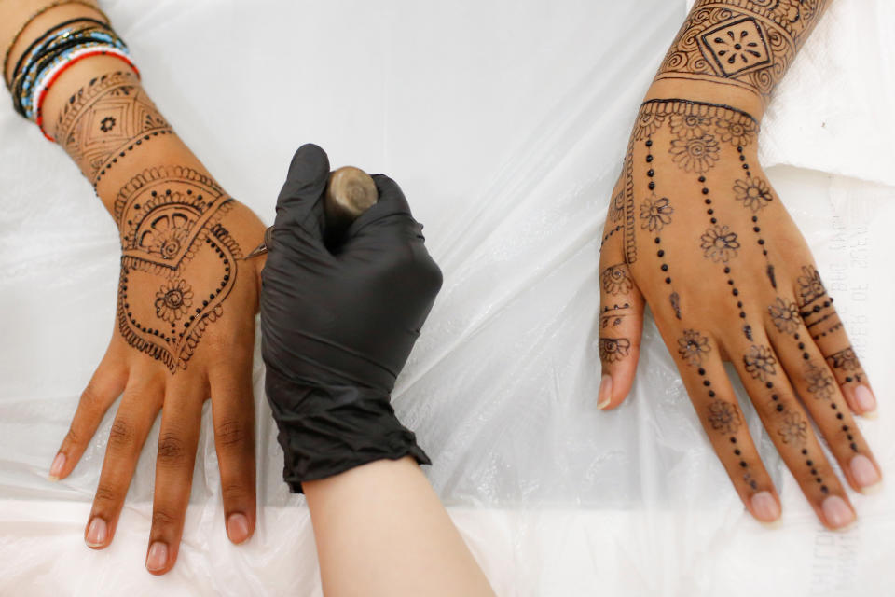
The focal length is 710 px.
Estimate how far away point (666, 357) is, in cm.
31.3
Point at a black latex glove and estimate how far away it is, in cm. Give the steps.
Location: (339, 324)
Endpoints: (323, 150), (337, 472)
Size in the image = sqrt((337 - 323)^2 + (472 - 150)^2) = 322 px
Real size ≈ 13.0 cm
Depth = focal length * real size / size in the image = 710 * 13.0 / 322 = 28.7 cm
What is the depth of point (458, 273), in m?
0.344
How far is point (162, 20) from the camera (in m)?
0.416
